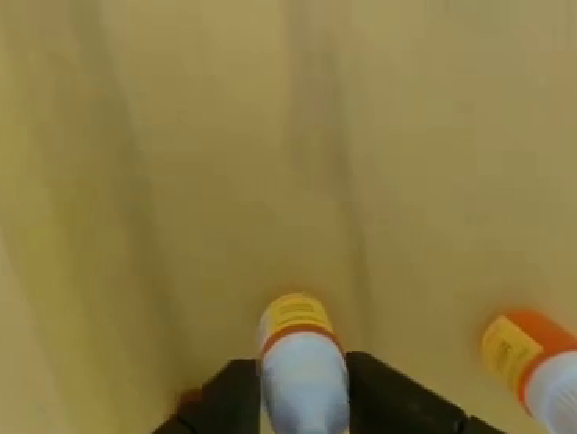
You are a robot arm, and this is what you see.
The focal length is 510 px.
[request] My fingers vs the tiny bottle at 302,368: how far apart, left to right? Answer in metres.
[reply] Left: 0.002 m.
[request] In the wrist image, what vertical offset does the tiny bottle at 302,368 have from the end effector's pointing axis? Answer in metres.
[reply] Up: 0.008 m.
